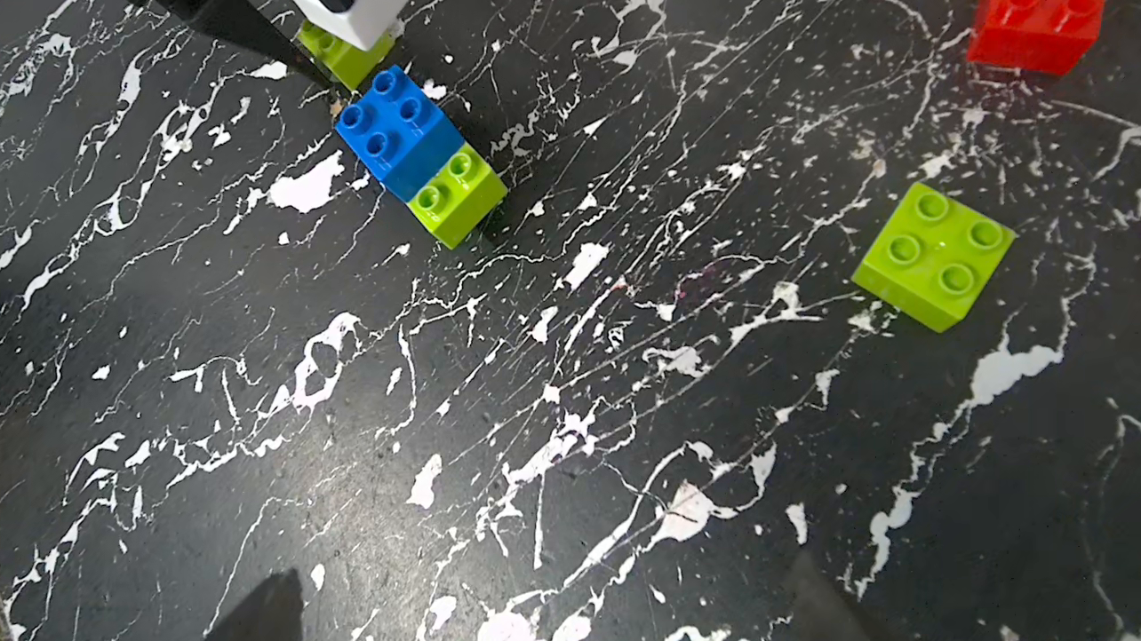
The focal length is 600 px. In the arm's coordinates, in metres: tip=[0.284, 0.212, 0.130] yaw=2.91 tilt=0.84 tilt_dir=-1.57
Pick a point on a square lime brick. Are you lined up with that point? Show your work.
Square lime brick: pixel (931, 261)
Spot straight below the gripper: (640, 552)
Offset right in the image ≈ 0.096 m
Offset up in the image ≈ 0.080 m
Image right, in the arm's axes = (cos(yaw), sin(yaw)) = (cos(2.91), sin(2.91)) = (-0.973, 0.230)
Image up, in the arm's axes = (-sin(yaw), cos(yaw)) = (-0.230, -0.973)
Move = offset right · image right + offset up · image up = 0.096 · (-0.973, 0.230) + 0.080 · (-0.230, -0.973) = (-0.112, -0.056) m
Goal = tip + move = (0.284, 0.212) + (-0.112, -0.056) = (0.172, 0.156) m
Length of the move = √((-0.112)² + (-0.056)²) = 0.125 m
Lined up (within 0.02 m)? 0.125 ≥ 0.02, so no
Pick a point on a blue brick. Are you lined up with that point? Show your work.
Blue brick: pixel (398, 131)
Spot straight below the gripper: (640, 552)
Offset right in the image ≈ -0.071 m
Offset up in the image ≈ 0.127 m
Image right, in the arm's axes = (cos(yaw), sin(yaw)) = (cos(2.91), sin(2.91)) = (-0.973, 0.230)
Image up, in the arm's axes = (-sin(yaw), cos(yaw)) = (-0.230, -0.973)
Move = offset right · image right + offset up · image up = -0.071 · (-0.973, 0.230) + 0.127 · (-0.230, -0.973) = (0.040, -0.140) m
Goal = tip + move = (0.284, 0.212) + (0.040, -0.140) = (0.324, 0.072) m
Length of the move = √(0.040² + (-0.140)²) = 0.146 m
Lined up (within 0.02 m)? 0.146 ≥ 0.02, so no
